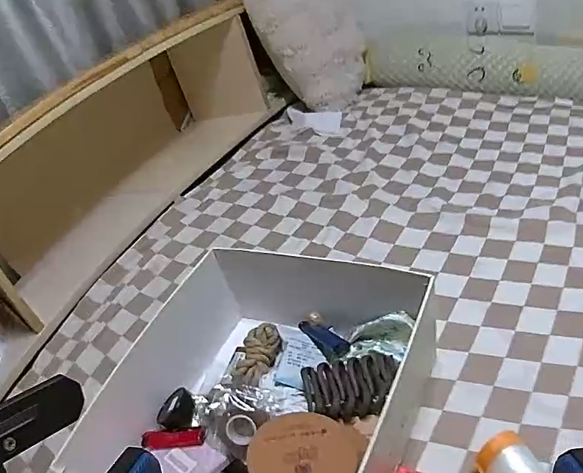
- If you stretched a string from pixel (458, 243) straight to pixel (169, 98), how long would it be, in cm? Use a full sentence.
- Measured in 3D, the distance from pixel (458, 243) to pixel (169, 98) is 85.8cm.
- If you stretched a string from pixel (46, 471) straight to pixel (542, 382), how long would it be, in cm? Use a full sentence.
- Measured in 3D, the distance from pixel (46, 471) to pixel (542, 382) is 58.5cm.
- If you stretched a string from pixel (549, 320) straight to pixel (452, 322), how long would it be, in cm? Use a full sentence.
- Measured in 3D, the distance from pixel (549, 320) to pixel (452, 322) is 11.4cm.
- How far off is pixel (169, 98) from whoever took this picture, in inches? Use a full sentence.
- The distance between the lens and pixel (169, 98) is 45.1in.
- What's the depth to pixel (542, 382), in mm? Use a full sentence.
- The distance between the lens and pixel (542, 382) is 395mm.
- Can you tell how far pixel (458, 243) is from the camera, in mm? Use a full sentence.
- From the viewpoint of this photo, pixel (458, 243) is 598mm away.
